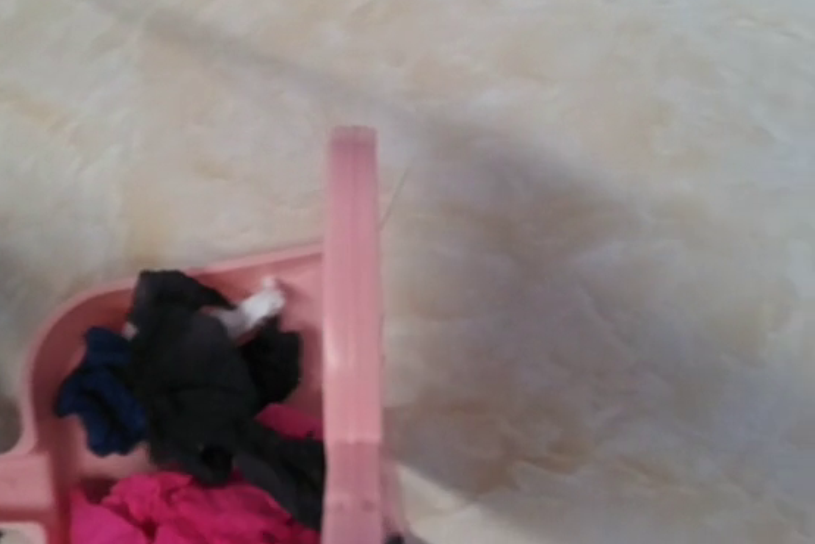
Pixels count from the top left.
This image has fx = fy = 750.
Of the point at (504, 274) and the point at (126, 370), the point at (504, 274) is lower.
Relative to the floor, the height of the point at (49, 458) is 0.02m.
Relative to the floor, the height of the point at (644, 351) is 0.00m.
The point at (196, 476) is 0.03m above the floor.
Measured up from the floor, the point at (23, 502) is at 0.03m.
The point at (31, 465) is 0.03m above the floor.
